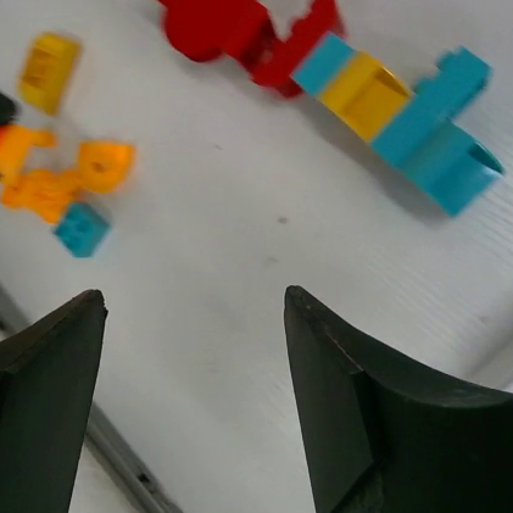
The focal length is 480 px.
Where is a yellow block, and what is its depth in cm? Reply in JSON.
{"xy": [367, 95], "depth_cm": 24.0}
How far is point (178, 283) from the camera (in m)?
0.349
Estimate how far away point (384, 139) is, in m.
0.246
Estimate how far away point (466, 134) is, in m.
0.218
